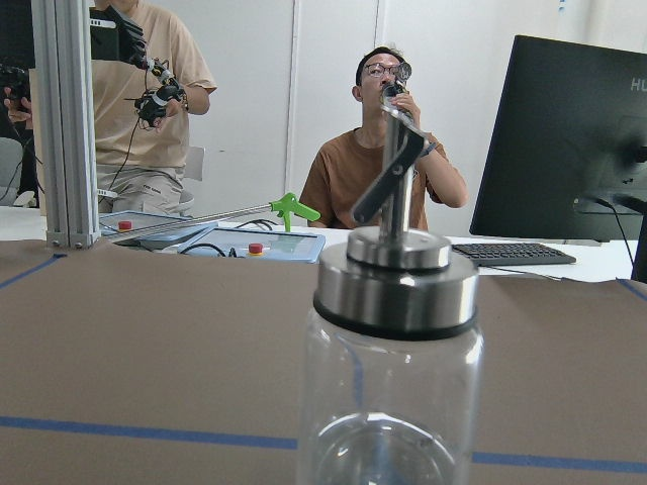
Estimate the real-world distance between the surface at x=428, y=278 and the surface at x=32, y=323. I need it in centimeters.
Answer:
Roughly 44.9 cm in a straight line.
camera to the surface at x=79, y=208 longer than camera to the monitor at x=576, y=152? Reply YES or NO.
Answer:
NO
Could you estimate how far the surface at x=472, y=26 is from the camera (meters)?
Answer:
Close to 2.383 m.
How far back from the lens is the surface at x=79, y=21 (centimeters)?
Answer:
About 59.7 cm from the camera.
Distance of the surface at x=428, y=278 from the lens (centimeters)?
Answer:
It's roughly 13.2 cm from the lens.
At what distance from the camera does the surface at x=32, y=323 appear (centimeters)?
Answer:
Looks like 44.9 cm.
